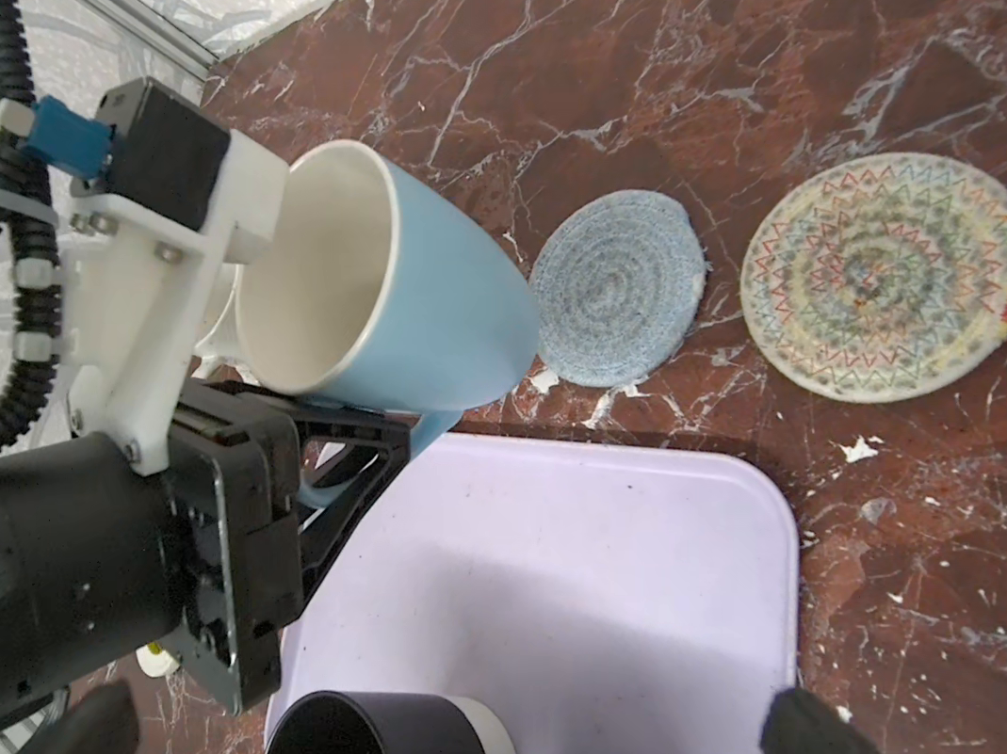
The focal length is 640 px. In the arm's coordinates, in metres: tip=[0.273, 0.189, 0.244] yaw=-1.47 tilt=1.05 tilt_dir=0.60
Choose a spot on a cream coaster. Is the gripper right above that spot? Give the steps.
Cream coaster: pixel (885, 278)
Where the gripper would land: (794, 662)
Offset right in the image ≈ 0.066 m
Offset up in the image ≈ 0.142 m
Image right, in the arm's axes = (cos(yaw), sin(yaw)) = (cos(-1.47), sin(-1.47)) = (0.101, -0.995)
Image up, in the arm's axes = (-sin(yaw), cos(yaw)) = (0.995, 0.101)
Move = offset right * image right + offset up * image up = 0.066 * (0.101, -0.995) + 0.142 * (0.995, 0.101) = (0.148, -0.051) m
New position = tip + move = (0.273, 0.189) + (0.148, -0.051) = (0.421, 0.138) m
Length of the move = sqrt(0.148^2 + (-0.051)^2) = 0.157 m
Lined up (within 0.02 m)? 0.157 >= 0.02, so no
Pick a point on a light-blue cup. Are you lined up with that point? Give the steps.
Light-blue cup: pixel (441, 292)
Where the gripper would land: (794, 662)
Offset right in the image ≈ -0.048 m
Offset up in the image ≈ 0.107 m
Image right, in the arm's axes = (cos(yaw), sin(yaw)) = (cos(-1.47), sin(-1.47)) = (0.101, -0.995)
Image up, in the arm's axes = (-sin(yaw), cos(yaw)) = (0.995, 0.101)
Move = offset right * image right + offset up * image up = -0.048 * (0.101, -0.995) + 0.107 * (0.995, 0.101) = (0.102, 0.059) m
New position = tip + move = (0.273, 0.189) + (0.102, 0.059) = (0.375, 0.248) m
Length of the move = sqrt(0.102^2 + 0.059^2) = 0.118 m
Lined up (within 0.02 m)? 0.118 >= 0.02, so no
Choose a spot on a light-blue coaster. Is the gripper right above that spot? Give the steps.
Light-blue coaster: pixel (622, 301)
Where the gripper would land: (794, 662)
Offset right in the image ≈ -0.051 m
Offset up in the image ≈ 0.168 m
Image right, in the arm's axes = (cos(yaw), sin(yaw)) = (cos(-1.47), sin(-1.47)) = (0.101, -0.995)
Image up, in the arm's axes = (-sin(yaw), cos(yaw)) = (0.995, 0.101)
Move = offset right * image right + offset up * image up = -0.051 * (0.101, -0.995) + 0.168 * (0.995, 0.101) = (0.162, 0.068) m
New position = tip + move = (0.273, 0.189) + (0.162, 0.068) = (0.435, 0.257) m
Length of the move = sqrt(0.162^2 + 0.068^2) = 0.176 m
Lined up (within 0.02 m)? 0.176 >= 0.02, so no
